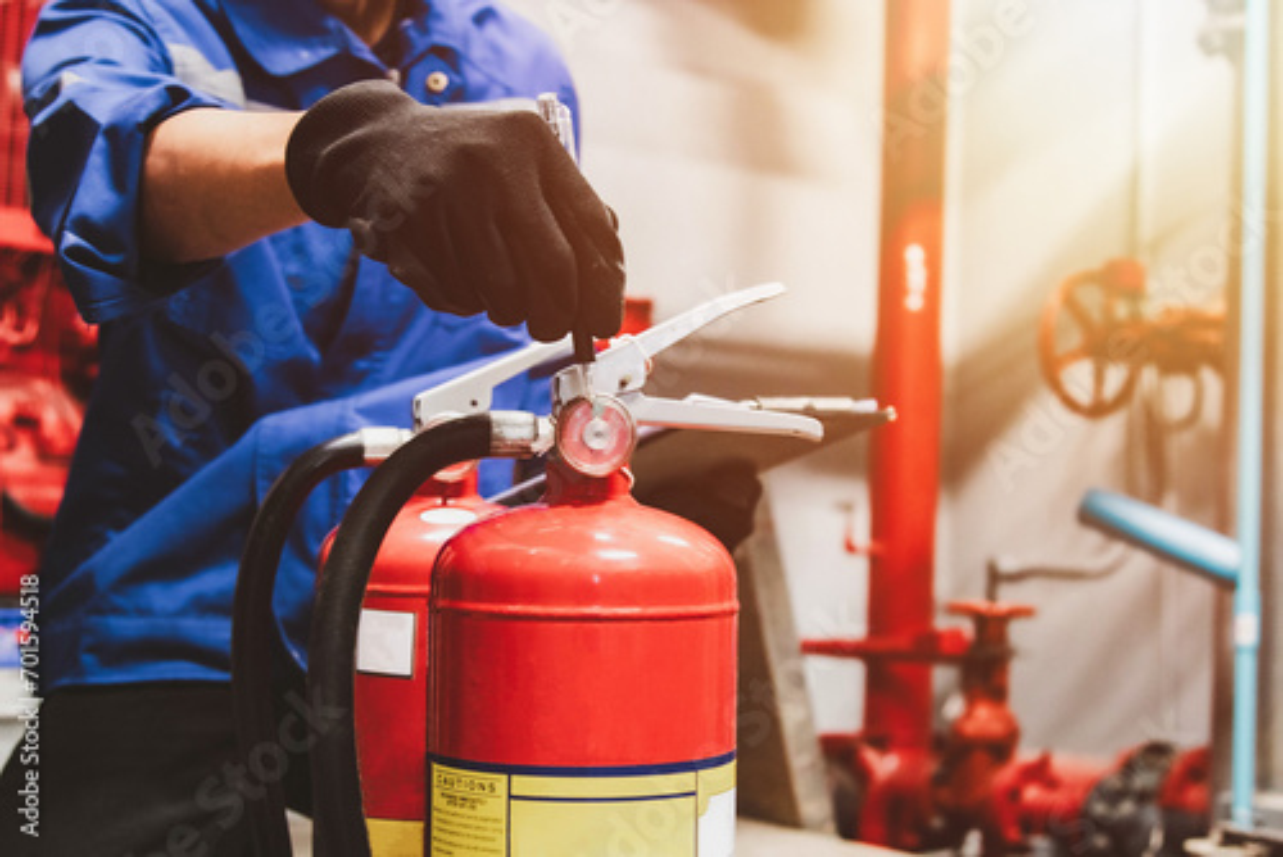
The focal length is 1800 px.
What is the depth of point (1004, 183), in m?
2.34
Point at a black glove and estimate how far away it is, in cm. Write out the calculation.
Location: (463, 209)
Opposite edges: (298, 121), (622, 293)
Apparent size = sqrt((622 - 298)^2 + (293 - 121)^2) = 367 px
Actual size: about 17.6 cm
Depth = focal length * actual size / apparent size = 1800 * 17.6 / 367 = 86.3 cm
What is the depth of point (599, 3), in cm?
179.7
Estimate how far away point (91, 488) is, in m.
1.21
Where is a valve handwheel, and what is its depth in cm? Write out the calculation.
Location: (1094, 337)
Opposite edges: (1081, 414), (1109, 263)
Apparent size = sqrt((1109 - 1081)^2 + (414 - 263)^2) = 154 px
Actual size: about 18.4 cm
Depth = focal length * actual size / apparent size = 1800 * 18.4 / 154 = 215.1 cm
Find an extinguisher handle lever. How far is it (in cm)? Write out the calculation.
Location: (719, 416)
Opposite edges: (624, 404), (822, 429)
Apparent size = sqrt((822 - 624)^2 + (429 - 404)^2) = 200 px
Actual size: about 10.3 cm
Depth = focal length * actual size / apparent size = 1800 * 10.3 / 200 = 92.7 cm
